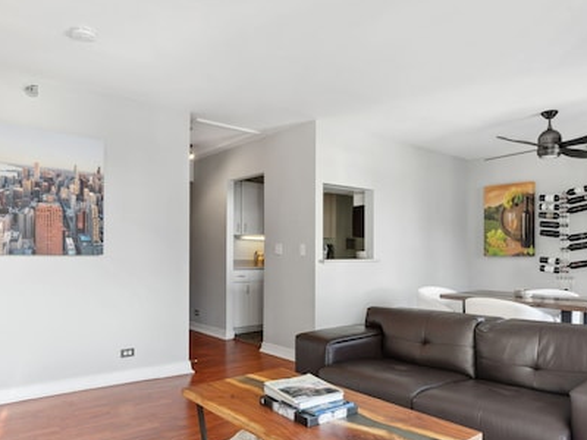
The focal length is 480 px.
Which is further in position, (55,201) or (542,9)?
(55,201)

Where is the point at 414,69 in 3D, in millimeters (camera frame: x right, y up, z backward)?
(922, 1137, -3727)

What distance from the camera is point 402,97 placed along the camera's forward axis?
4383 mm

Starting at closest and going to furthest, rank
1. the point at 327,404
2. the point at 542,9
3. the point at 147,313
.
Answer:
the point at 327,404
the point at 542,9
the point at 147,313

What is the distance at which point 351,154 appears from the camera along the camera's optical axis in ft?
17.9

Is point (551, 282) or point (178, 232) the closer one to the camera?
point (178, 232)

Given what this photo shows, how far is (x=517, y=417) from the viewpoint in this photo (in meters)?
2.16

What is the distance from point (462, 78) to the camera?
12.8 ft

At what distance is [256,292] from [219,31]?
4140 mm

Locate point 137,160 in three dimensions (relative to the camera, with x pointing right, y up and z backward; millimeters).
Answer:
(-1421, 534, -4461)

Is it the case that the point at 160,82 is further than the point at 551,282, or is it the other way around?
the point at 551,282

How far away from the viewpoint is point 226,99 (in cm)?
443

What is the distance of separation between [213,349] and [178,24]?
372 cm

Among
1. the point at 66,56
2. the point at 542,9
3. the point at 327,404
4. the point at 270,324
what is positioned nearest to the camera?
the point at 327,404

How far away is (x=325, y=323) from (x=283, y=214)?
1292 mm

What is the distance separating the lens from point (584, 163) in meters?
5.85

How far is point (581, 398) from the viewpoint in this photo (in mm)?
2007

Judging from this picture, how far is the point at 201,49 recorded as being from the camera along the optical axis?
338 centimetres

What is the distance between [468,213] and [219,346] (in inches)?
159

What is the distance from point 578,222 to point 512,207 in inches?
34.3

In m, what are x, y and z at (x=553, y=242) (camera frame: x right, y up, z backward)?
(3.32, -0.30, -6.10)

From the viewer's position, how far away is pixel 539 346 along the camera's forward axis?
2.69m

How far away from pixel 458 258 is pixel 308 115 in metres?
3.31
